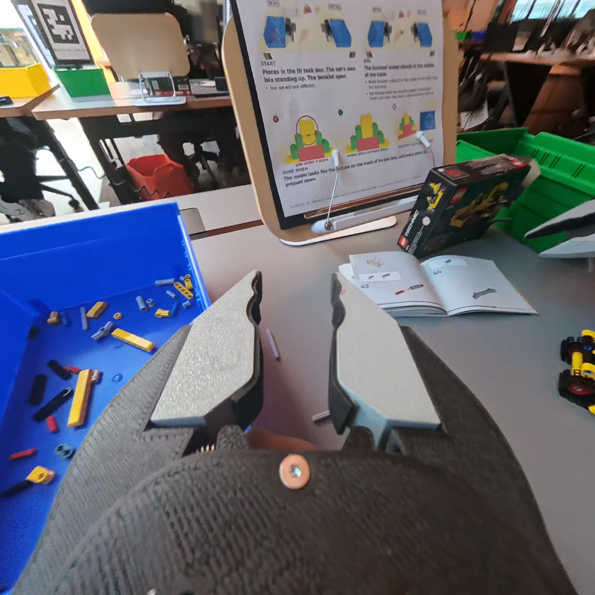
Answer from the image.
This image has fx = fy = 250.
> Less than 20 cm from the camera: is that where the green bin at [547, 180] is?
no
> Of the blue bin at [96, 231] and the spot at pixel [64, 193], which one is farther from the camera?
spot at pixel [64, 193]
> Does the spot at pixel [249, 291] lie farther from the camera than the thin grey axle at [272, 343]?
no
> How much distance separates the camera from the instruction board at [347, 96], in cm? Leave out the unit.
30.3
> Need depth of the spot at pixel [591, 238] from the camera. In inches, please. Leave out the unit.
9.6
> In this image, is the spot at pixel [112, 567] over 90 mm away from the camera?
no
